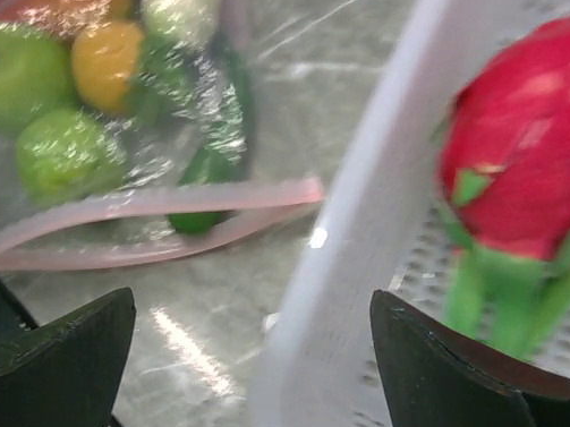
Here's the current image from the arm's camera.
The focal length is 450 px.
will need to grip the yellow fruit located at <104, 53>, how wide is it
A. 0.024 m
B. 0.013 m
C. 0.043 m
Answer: C
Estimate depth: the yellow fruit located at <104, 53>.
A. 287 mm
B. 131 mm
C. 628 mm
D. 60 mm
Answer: A
